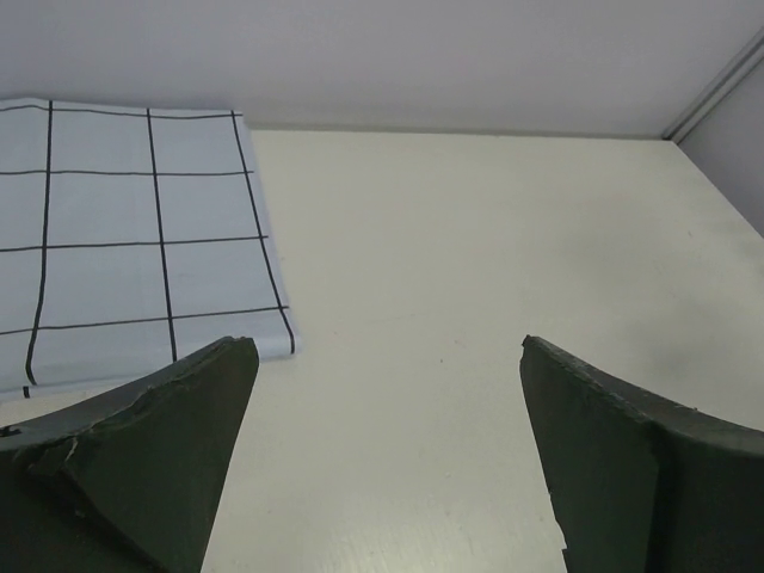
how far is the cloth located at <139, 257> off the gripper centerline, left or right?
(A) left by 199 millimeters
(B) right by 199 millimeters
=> (A) left by 199 millimeters
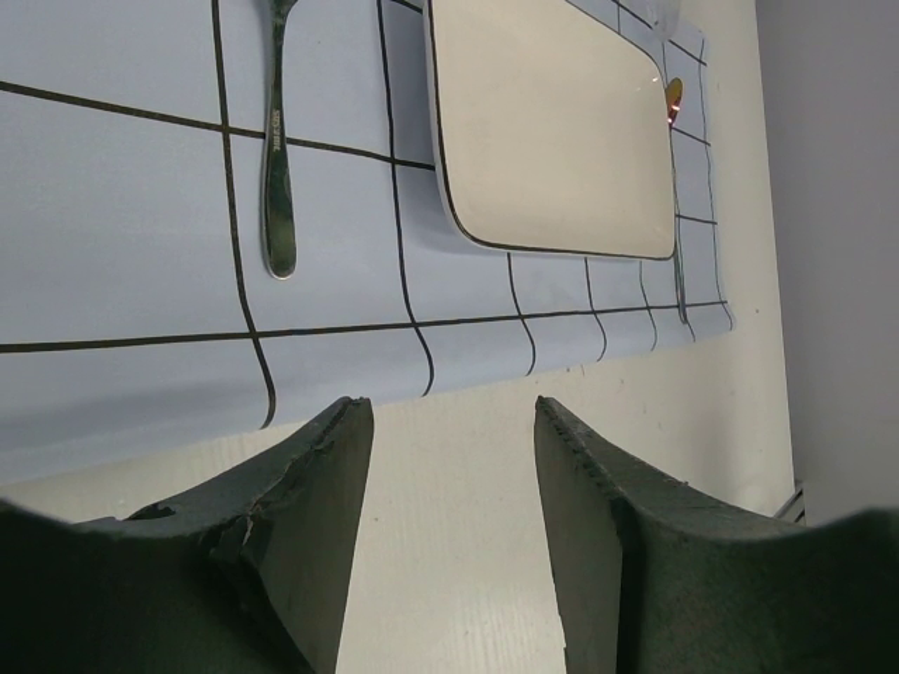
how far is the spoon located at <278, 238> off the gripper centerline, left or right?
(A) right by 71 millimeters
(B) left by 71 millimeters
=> (B) left by 71 millimeters
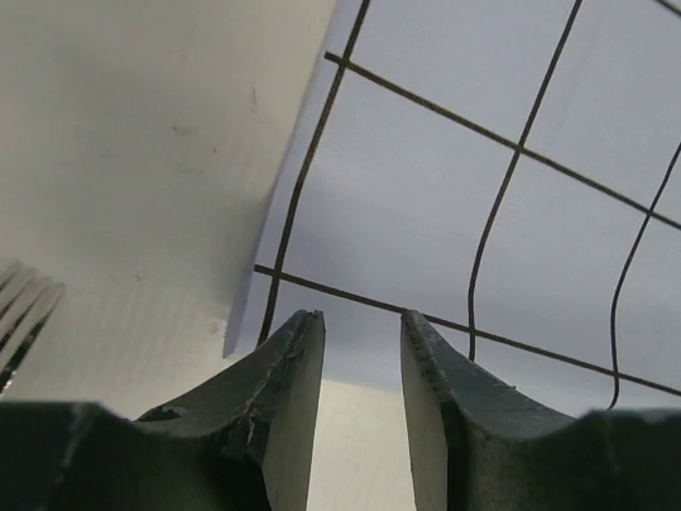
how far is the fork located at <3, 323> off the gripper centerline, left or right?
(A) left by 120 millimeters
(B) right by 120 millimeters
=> (A) left by 120 millimeters
